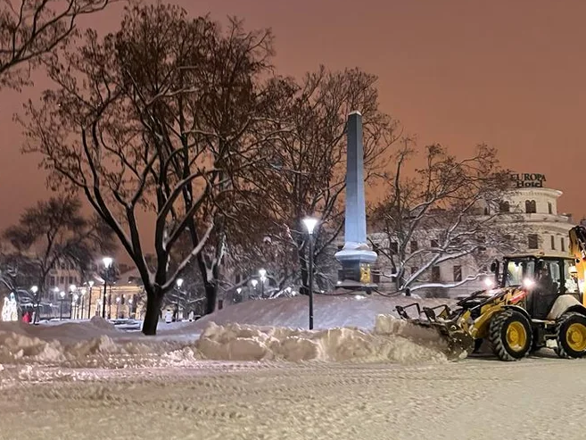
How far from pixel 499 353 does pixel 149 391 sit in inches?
353

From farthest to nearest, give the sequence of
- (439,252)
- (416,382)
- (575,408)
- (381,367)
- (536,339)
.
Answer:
(439,252)
(536,339)
(381,367)
(416,382)
(575,408)

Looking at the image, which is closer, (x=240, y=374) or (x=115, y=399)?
(x=115, y=399)

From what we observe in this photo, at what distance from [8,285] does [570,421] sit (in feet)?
194

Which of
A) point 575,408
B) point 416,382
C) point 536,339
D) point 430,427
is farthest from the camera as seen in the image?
point 536,339

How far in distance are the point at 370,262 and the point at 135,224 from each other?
1161cm

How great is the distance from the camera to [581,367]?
47.0ft

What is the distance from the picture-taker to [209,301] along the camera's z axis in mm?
32333

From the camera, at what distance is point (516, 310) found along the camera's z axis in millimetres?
16085

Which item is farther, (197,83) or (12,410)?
(197,83)

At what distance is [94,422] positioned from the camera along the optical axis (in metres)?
7.37

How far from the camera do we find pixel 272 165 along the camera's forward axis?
28.4m

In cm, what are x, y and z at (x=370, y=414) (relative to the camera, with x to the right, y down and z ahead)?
(95, 238, 819)

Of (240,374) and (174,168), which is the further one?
(174,168)

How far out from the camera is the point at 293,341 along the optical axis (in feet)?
51.7

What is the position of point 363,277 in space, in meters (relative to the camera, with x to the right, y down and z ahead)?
(3.25, 2.62, 30.51)

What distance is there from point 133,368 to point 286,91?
1984 centimetres

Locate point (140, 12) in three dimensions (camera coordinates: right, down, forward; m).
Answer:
(-5.53, -7.54, 23.53)

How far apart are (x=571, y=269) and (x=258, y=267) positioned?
2570cm

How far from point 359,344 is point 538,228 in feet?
222

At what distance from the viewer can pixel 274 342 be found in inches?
638

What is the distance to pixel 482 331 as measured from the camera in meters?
16.0

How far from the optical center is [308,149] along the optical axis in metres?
33.9
